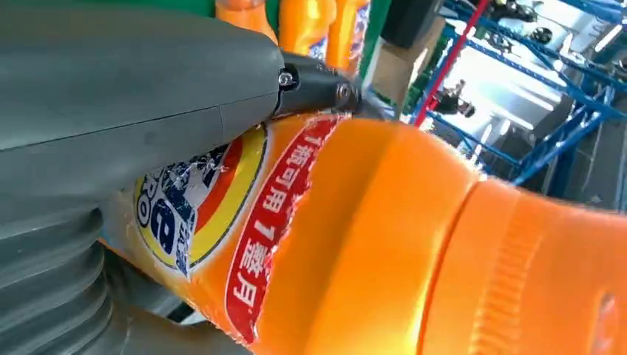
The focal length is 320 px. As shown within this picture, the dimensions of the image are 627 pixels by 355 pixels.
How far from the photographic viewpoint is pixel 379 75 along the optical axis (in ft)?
3.137

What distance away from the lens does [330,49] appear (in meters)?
0.512

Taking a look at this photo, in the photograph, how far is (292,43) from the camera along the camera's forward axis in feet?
1.325

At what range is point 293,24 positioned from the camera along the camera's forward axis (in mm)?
387

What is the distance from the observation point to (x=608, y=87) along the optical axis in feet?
6.268

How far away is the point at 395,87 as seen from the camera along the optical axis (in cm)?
95.0
